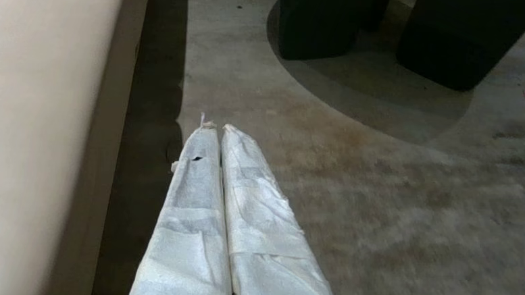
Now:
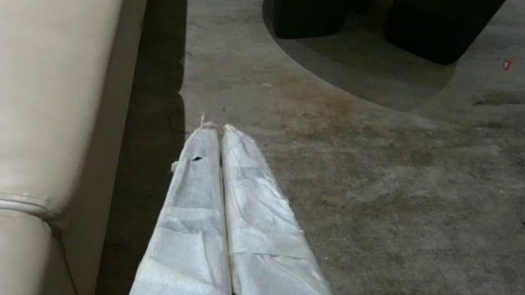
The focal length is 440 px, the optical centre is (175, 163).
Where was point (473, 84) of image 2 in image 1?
[493, 113]
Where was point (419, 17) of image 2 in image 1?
[434, 41]
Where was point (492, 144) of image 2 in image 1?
[515, 184]
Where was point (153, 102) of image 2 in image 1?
[149, 131]
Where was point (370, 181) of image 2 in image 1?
[383, 226]
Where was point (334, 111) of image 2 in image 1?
[343, 144]
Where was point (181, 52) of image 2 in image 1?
[180, 74]
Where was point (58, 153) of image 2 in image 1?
[22, 251]
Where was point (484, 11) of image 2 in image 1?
[506, 37]
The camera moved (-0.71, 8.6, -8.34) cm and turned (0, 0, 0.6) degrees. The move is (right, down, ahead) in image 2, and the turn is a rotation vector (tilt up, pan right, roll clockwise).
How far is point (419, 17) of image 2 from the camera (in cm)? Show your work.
In image 1: (434, 41)
Lens distortion: small
Without the rotation = (434, 41) rotated by (0, 0, -0.6) degrees = (433, 38)
Disparity in y = 38 − 17 = 21 px
Pixels from centre = 38 − 163 = -125 px
Depth = (focal length × move down − pixels from centre × move ahead) / disparity = (440 × 8.6 − (-125) × (-8.34)) / 21 = (3784 − 1042.5) / 21 = 2741.5 / 21 = 130.5 cm
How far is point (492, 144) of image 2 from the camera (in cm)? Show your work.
In image 1: (515, 184)
Lens distortion: small
Without the rotation = (515, 184) rotated by (0, 0, -0.6) degrees = (515, 180)
Disparity in y = 180 − 144 = 36 px
Pixels from centre = 180 − 163 = 17 px
Depth = (focal length × move down − pixels from centre × move ahead) / disparity = (440 × 8.6 − 17 × (-8.34)) / 36 = (3784 − (-141.78)) / 36 = 3925.78 / 36 = 109.0 cm
